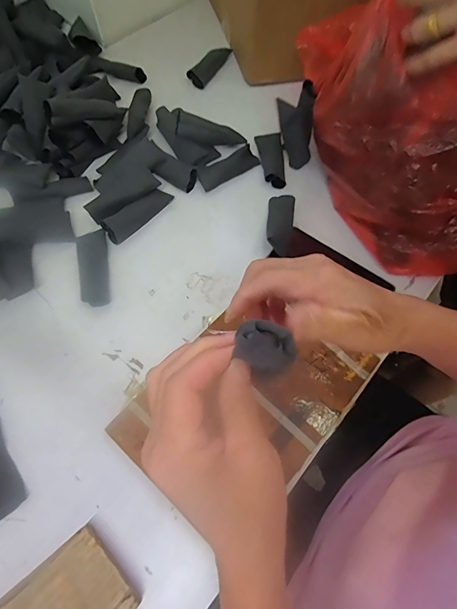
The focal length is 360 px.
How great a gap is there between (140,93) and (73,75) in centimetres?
10.1

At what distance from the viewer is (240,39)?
1.994 ft

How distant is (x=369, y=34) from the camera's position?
357mm

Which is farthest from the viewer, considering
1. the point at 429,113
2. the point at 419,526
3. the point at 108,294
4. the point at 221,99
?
the point at 221,99

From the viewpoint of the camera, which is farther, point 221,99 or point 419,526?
point 221,99

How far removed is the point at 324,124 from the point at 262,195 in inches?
4.97

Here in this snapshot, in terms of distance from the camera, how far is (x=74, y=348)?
424 millimetres

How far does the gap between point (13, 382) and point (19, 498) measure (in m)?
0.120

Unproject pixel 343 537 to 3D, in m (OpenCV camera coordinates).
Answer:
(0.108, 0.219, 0.333)

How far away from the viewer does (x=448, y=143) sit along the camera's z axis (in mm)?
353

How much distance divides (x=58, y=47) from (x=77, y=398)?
549 millimetres

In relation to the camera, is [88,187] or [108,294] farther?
[88,187]

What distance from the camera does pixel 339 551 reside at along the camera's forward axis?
31.9cm

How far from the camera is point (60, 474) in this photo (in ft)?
1.203

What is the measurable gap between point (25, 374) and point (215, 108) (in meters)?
0.513

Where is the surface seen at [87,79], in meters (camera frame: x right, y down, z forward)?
(-0.222, -0.356, 0.560)

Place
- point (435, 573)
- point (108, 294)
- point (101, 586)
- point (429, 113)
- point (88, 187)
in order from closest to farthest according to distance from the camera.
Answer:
point (435, 573) → point (101, 586) → point (429, 113) → point (108, 294) → point (88, 187)

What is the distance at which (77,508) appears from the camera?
35.8 centimetres

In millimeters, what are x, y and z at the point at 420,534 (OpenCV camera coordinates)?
(147, 176, 271)

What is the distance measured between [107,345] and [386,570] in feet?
1.130

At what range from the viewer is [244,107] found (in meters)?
0.607

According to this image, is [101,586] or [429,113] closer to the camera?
[101,586]

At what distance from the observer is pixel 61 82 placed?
512 millimetres
